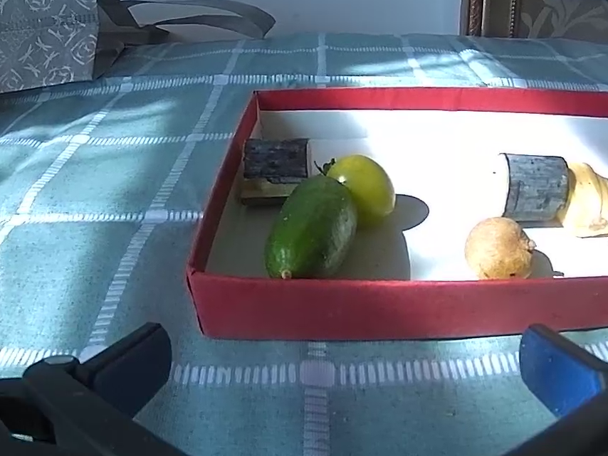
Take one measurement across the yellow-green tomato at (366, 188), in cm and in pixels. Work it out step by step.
Real size ≈ 3.4 cm
Endpoints: (343, 156), (386, 215)
Size in the image = sqrt((386 - 343)^2 + (215 - 156)^2) = 73 px
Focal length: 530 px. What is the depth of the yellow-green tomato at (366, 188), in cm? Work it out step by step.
Depth = focal length * real size / size in the image = 530 * 3.4 / 73 = 24.7 cm
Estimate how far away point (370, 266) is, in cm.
23.4
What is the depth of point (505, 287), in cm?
18.0
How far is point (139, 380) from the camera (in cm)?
10.8
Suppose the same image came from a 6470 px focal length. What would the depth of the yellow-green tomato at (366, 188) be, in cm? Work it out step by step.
Depth = focal length * real size / size in the image = 6470 * 3.4 / 73 = 301.3 cm
